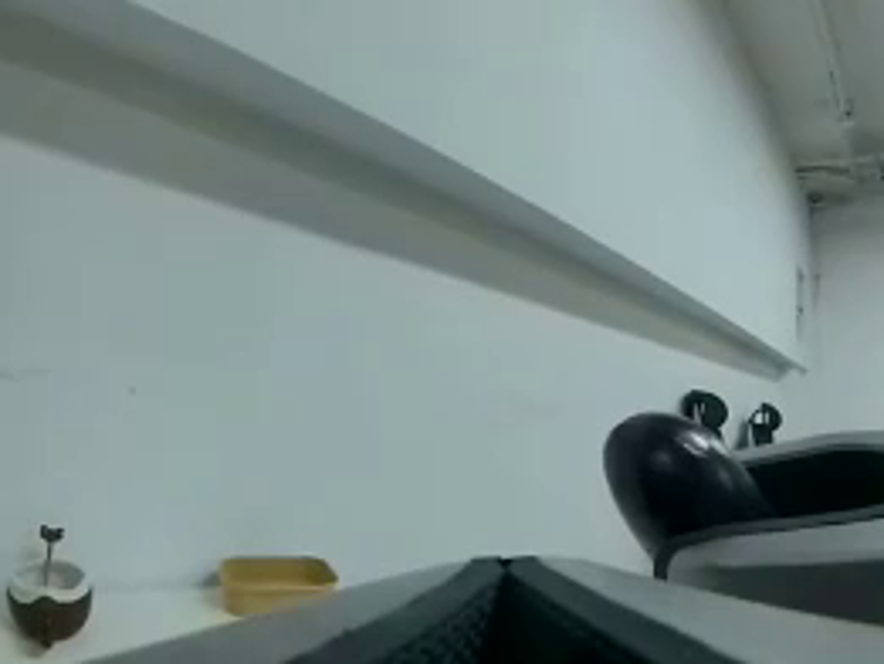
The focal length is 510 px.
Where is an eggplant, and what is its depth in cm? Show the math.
Pixel: (679, 465)
Edges: (622, 509), (727, 453)
Size in pixels = √((727 - 622)² + (509 - 453)²) = 119 px
Real size ≈ 3.6 cm
Depth = focal length · real size / size in pixels = 510 · 3.6 / 119 = 15.4 cm
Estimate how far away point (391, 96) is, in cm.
77.1
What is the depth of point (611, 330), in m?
1.606
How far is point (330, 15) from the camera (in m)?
0.682
